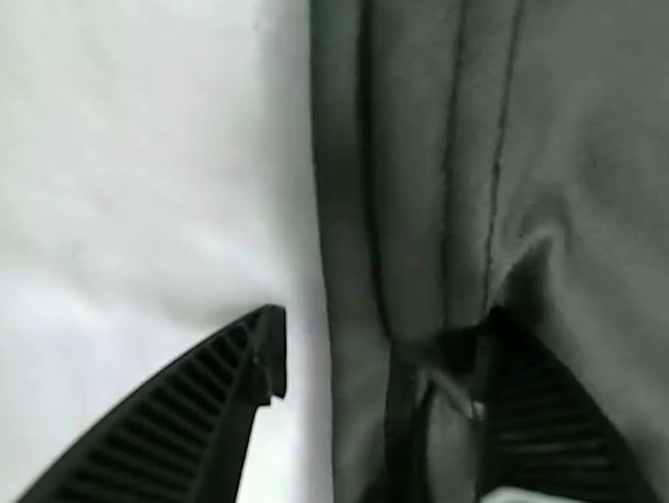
> Find the depth of pixel (193, 474).
[A] 0.151 m
[B] 0.086 m
B
> If I'm looking through this camera, how far away is pixel (241, 359)?
[A] 0.109 m
[B] 0.053 m
A
> Estimate the true distance between pixel (569, 467) and pixel (583, 399).
0.014 m
> What's the camera depth reading for pixel (126, 477)?
[A] 0.053 m
[B] 0.085 m
B
> From this vantage point, how far off is pixel (583, 399)?
[A] 0.058 m
[B] 0.095 m
B
> Say whether pixel (569, 467) is located less than 0.2 m from the camera that shot this.
[A] Yes
[B] No
A
> How far apart are pixel (146, 445) and pixel (241, 359) in real space, point to point?
0.024 m
> Less than 0.04 m between the lens and pixel (148, 435)?
[A] No
[B] Yes
A
